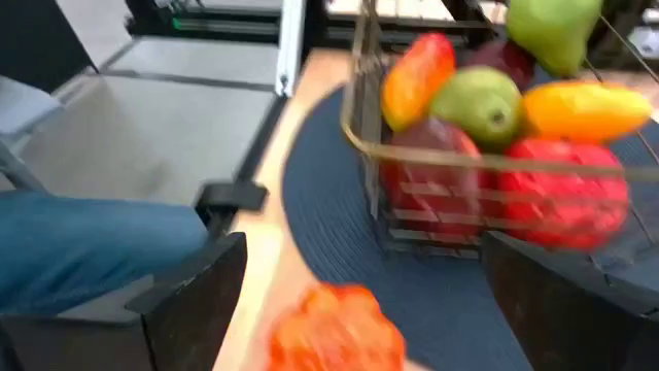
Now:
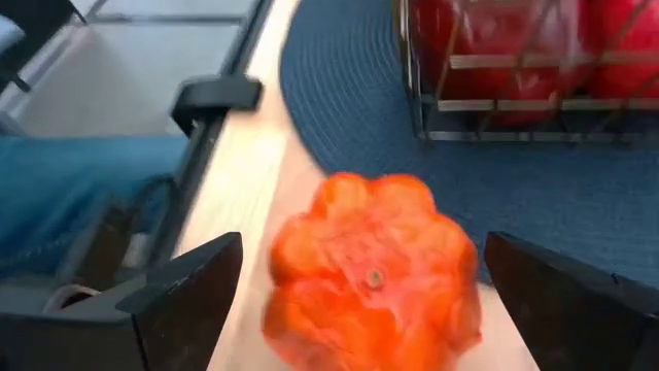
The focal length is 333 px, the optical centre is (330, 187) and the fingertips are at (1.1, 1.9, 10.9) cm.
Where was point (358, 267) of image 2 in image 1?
[327, 353]
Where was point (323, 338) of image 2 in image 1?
out of view
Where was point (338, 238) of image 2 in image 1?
[315, 331]
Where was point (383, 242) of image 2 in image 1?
[344, 336]
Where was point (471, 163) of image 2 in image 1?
[415, 271]
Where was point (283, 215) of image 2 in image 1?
[278, 304]
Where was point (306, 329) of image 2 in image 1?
out of view
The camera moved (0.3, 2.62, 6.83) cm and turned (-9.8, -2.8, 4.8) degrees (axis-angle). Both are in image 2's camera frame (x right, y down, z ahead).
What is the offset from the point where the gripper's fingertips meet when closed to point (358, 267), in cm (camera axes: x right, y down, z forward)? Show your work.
Same point in image 1: (327, 353)
Lens distortion: small, but there's too little parallax to triangulate reliably
Depth by eye ≈ 9.7 cm
Right of the camera = (x - centre x) × depth / focal length = (358 - 330) × 9.7 / 333 = 0.8 cm
Down from the camera = (y - centre y) × depth / focal length = (267 - 187) × 9.7 / 333 = 2.3 cm
From the fingertips = (right, down, depth) - fingertips = (0.8, 2.3, 9.7) - (1.1, 1.9, 10.9) = (-0.3, 0.4, -1.2) cm
Would closing now pinch that exact spot? yes
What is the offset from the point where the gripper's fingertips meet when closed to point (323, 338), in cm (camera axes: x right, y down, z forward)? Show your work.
Same point in image 1: out of view, so can't triangulate
Depth by eye ≈ 9.1 cm
Right of the camera = (x - centre x) × depth / focal length = (323 - 330) × 9.1 / 333 = -0.2 cm
Down from the camera = (y - centre y) × depth / focal length = (338 - 187) × 9.1 / 333 = 4.1 cm
From the fingertips = (right, down, depth) - fingertips = (-0.2, 4.1, 9.1) - (1.1, 1.9, 10.9) = (-1.3, 2.2, -1.8) cm
Would closing now pinch that exact spot? maybe
